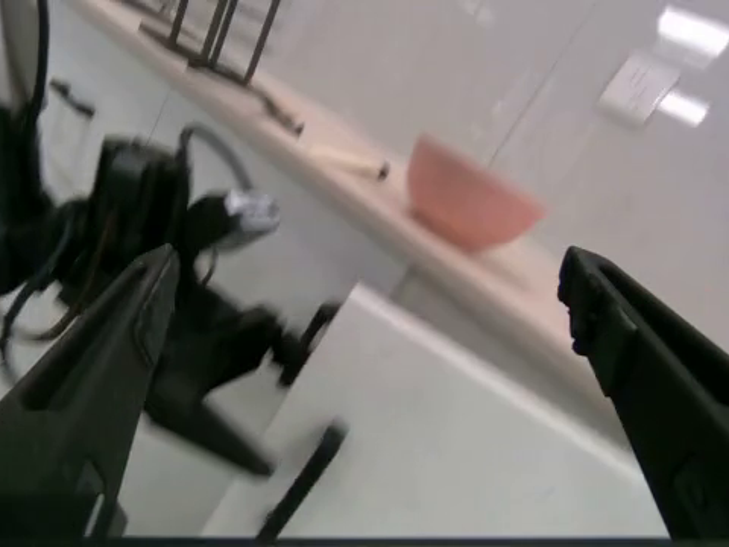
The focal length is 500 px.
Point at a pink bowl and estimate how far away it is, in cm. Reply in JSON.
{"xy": [470, 205], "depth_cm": 43.3}
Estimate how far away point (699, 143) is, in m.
0.770
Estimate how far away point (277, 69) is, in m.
1.266
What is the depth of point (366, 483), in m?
0.283
